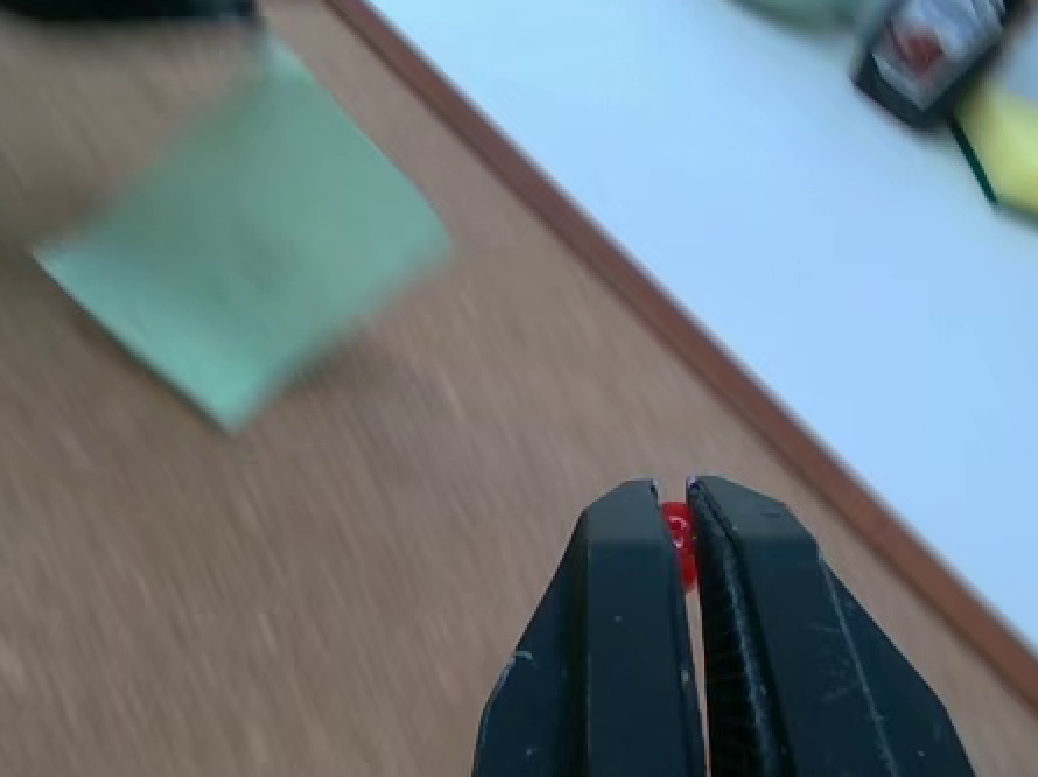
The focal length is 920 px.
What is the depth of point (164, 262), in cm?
21.3
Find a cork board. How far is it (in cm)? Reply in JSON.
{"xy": [176, 666], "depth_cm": 16.1}
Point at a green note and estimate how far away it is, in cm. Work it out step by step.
Position in the image: (274, 229)
Edges: (136, 353), (367, 139)
Apparent size = sqrt((367 - 136)^2 + (353 - 139)^2) = 315 px
Actual size: about 7.1 cm
Depth = focal length * actual size / apparent size = 920 * 7.1 / 315 = 20.7 cm
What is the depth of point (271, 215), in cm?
20.8
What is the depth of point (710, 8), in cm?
55.7
